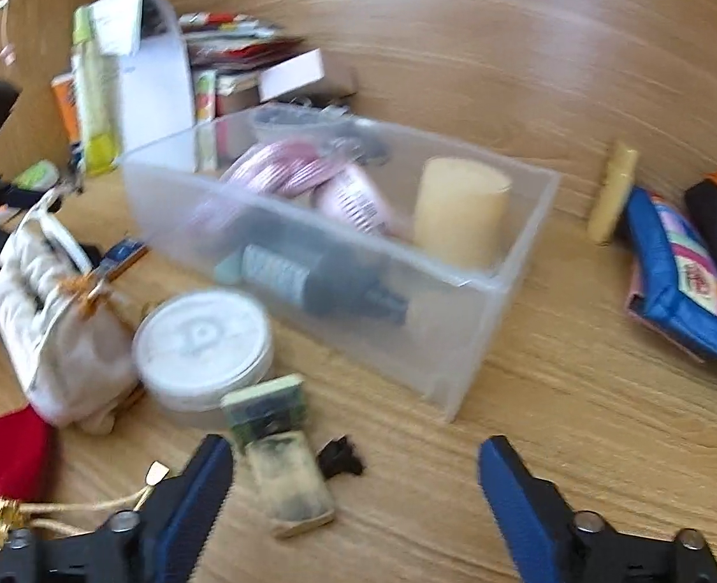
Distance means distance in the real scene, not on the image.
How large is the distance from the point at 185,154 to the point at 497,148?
29.4cm

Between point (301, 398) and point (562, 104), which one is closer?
point (301, 398)

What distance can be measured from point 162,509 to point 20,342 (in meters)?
0.10

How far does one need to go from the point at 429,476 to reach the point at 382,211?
5.31 inches

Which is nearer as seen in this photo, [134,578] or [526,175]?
[134,578]

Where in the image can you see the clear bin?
[334,217]

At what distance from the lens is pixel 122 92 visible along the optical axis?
1.182ft

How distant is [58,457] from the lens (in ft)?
0.44

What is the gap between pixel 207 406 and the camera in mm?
147

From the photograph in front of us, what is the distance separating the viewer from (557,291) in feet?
0.86

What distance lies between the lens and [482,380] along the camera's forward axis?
0.19 meters

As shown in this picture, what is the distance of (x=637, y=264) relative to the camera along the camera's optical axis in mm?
260

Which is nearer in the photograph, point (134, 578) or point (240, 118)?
point (134, 578)

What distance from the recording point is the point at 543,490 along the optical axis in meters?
0.07

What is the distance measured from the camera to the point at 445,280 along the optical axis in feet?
0.44

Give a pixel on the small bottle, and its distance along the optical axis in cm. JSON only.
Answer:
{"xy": [290, 481], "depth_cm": 13.3}

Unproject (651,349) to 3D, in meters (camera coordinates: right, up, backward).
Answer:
(0.209, -0.034, -0.223)

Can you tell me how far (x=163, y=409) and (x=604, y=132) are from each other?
42.1 centimetres

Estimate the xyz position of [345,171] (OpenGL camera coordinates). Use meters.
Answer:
(-0.007, 0.068, -0.214)
